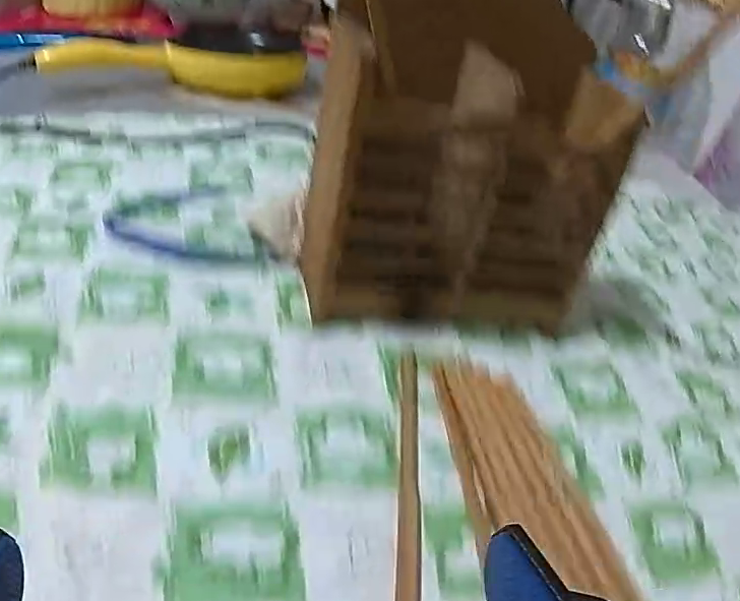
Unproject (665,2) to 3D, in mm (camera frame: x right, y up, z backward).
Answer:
(428, 418, -736)

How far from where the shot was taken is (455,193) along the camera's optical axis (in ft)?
0.93

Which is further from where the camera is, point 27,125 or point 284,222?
point 27,125

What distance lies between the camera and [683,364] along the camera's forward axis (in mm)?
357

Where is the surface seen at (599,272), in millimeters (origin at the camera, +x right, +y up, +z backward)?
(165, 23, -429)

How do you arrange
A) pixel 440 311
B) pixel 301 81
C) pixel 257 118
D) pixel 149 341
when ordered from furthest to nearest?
1. pixel 301 81
2. pixel 257 118
3. pixel 440 311
4. pixel 149 341

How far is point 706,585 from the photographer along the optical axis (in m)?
0.22

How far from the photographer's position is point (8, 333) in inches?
9.70

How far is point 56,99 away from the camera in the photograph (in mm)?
516

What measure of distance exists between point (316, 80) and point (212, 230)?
16.20 inches

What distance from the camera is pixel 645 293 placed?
1.371 feet

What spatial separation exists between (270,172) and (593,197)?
0.23m

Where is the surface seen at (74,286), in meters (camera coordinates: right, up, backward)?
(-0.143, 0.009, -0.282)

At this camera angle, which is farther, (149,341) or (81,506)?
(149,341)

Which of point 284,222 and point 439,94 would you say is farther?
point 284,222

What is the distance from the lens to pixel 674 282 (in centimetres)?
44.9

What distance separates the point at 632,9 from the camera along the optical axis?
752 millimetres

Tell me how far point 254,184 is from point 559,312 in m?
0.21

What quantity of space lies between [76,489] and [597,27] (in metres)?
0.95

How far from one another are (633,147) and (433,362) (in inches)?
5.83

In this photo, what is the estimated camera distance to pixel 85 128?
1.500 ft

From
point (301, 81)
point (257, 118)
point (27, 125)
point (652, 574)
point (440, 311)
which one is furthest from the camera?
point (301, 81)

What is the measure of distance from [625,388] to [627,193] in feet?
1.06
